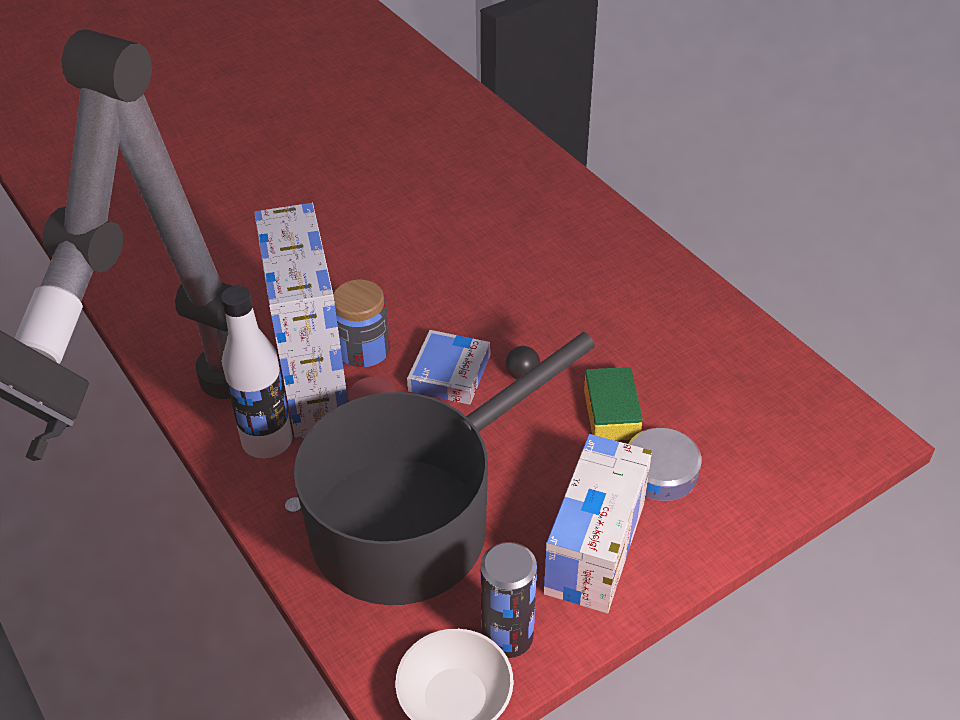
<question>With the box at pixel (449, 367) as zero, what's the depth of the spot at (3, 600)?</question>
<answer>That's about 75 centimeters.</answer>
<question>In this picture, how far from the camera is the jar at pixel (362, 323)?</question>
<answer>Approximately 140 centimeters.</answer>
<question>How far is the bottle at pixel (253, 379) from me, looking through this camera?</question>
<answer>The camera is 127 centimeters from the bottle at pixel (253, 379).</answer>
<question>Quick one: depth of the spot at (170, 186)?</question>
<answer>I'd say 118 centimeters.</answer>
